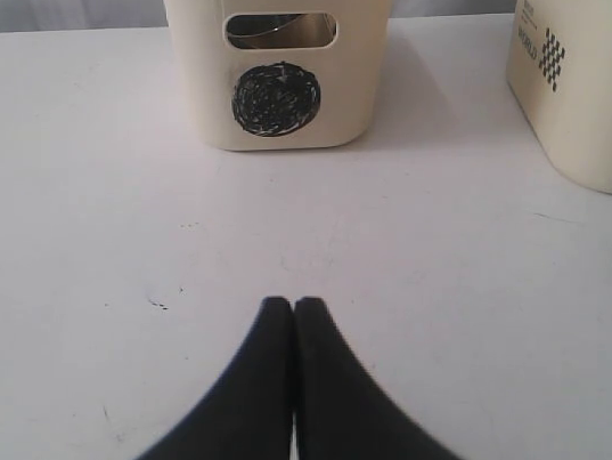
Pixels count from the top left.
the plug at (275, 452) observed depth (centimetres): Not in the image
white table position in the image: (59, 225)
